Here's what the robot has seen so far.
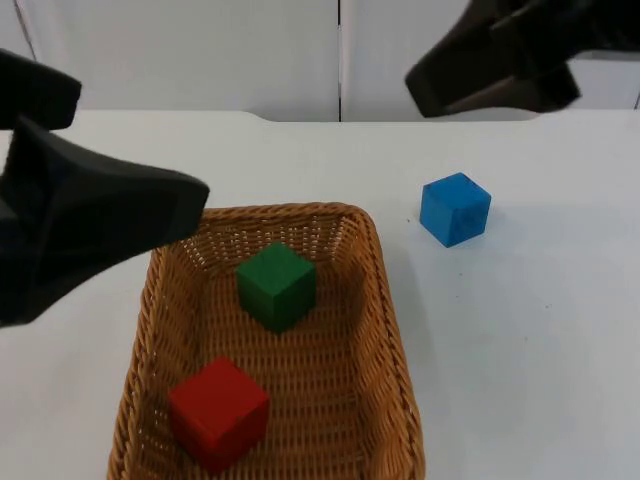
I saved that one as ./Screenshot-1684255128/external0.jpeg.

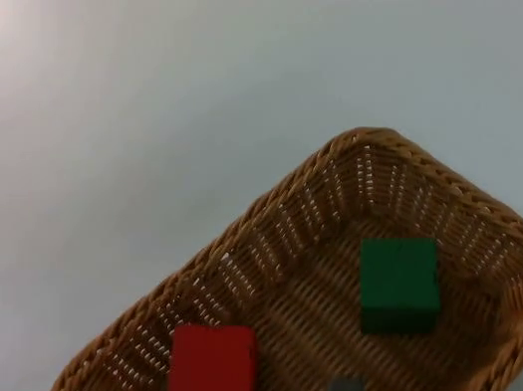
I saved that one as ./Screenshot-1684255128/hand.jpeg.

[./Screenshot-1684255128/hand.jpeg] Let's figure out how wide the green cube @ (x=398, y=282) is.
4.9 cm

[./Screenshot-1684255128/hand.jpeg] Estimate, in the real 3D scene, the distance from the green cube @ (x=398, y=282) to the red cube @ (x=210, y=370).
12.7 cm

